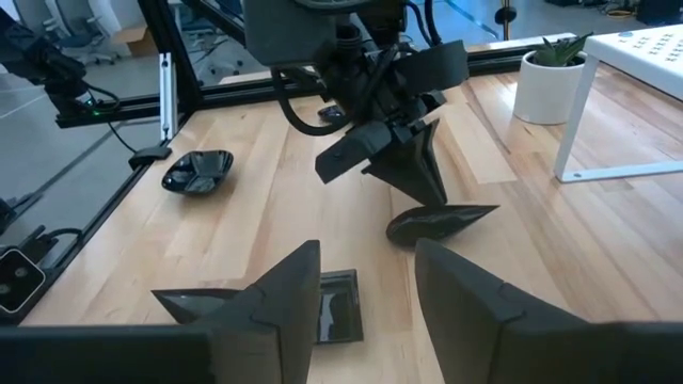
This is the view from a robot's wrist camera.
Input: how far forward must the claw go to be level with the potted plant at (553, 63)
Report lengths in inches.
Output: Around 14.0 in to go.
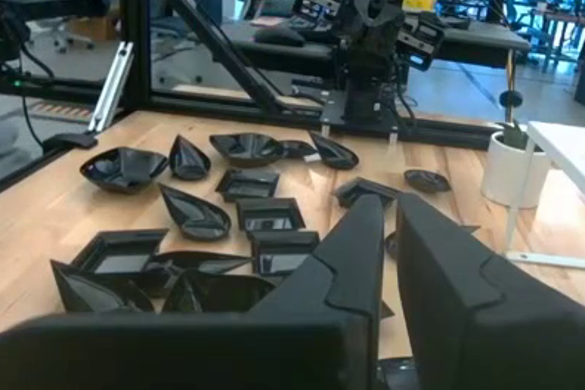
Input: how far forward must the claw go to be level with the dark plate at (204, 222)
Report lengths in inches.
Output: Around 11.7 in to go.
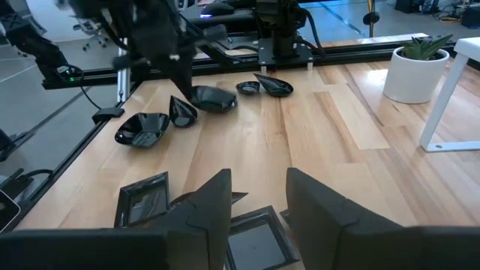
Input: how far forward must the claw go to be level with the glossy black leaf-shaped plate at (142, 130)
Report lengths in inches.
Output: Around 11.0 in to go.
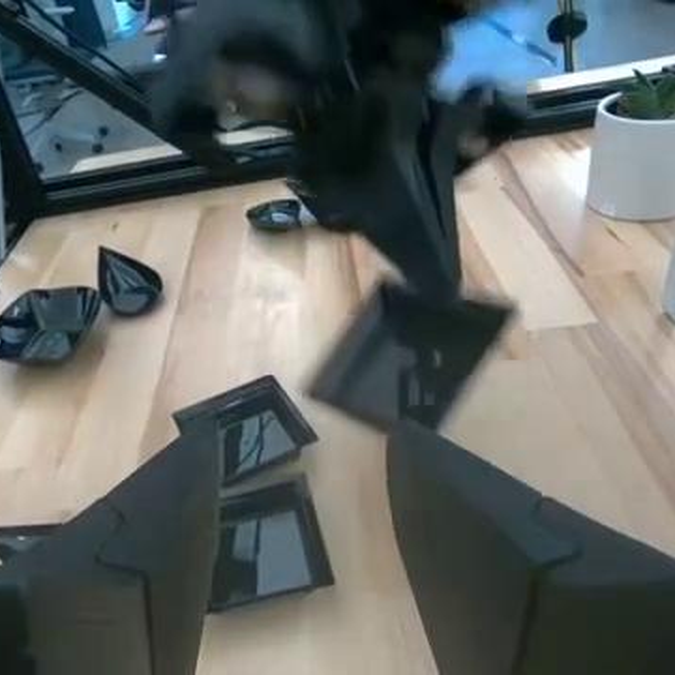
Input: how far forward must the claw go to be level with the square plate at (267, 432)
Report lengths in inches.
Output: Around 7.5 in to go.
